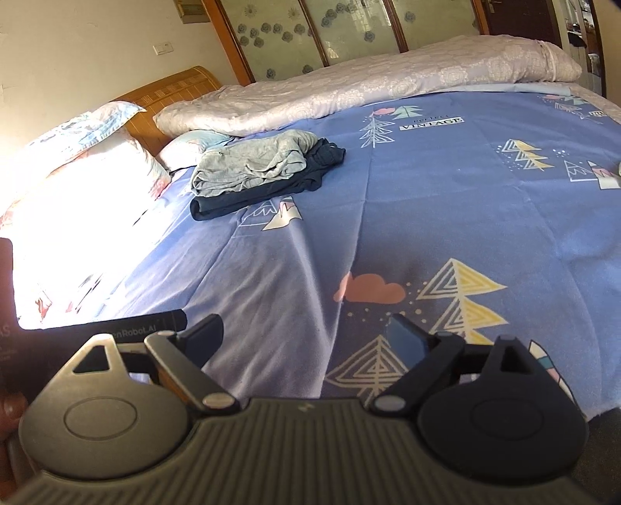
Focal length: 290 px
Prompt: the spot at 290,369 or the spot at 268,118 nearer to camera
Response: the spot at 290,369

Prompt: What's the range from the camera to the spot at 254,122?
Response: 1.041 metres

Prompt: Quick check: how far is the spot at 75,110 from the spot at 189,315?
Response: 1.281 metres

